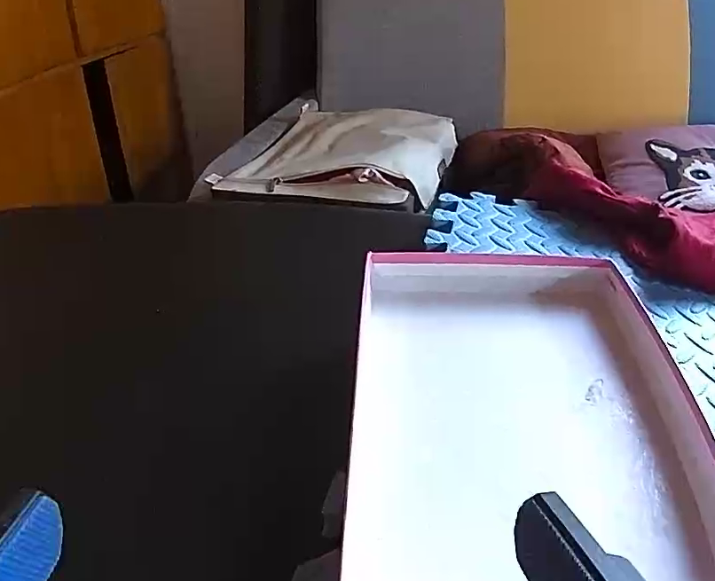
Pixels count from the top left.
Q1. What distance is the spot at 116,391 from the camera at? Round it.
A1. Estimated at 34 centimetres.

Q2. Of the spot at 262,139 and the spot at 498,286, is the latter farther from the camera?
A2. No

Q3. Compared with the spot at 303,431, is the spot at 496,168 closer to the camera?
A3. No

Q4. Which lies at a shorter distance from the camera: the spot at 373,401 or the spot at 292,310?
A4. Should be the spot at 373,401.

Q5. I'm wondering how far the spot at 373,401 is from the spot at 496,168. Round it.
A5. That's roughly 56 centimetres.

